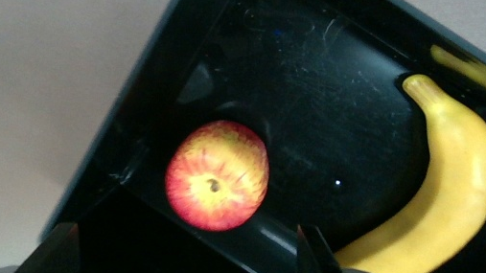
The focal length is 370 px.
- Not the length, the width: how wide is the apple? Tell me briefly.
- Maybe 7 centimetres.
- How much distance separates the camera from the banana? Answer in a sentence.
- I'd estimate 25 centimetres.
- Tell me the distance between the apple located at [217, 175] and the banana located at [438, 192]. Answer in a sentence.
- I'd say 15 centimetres.
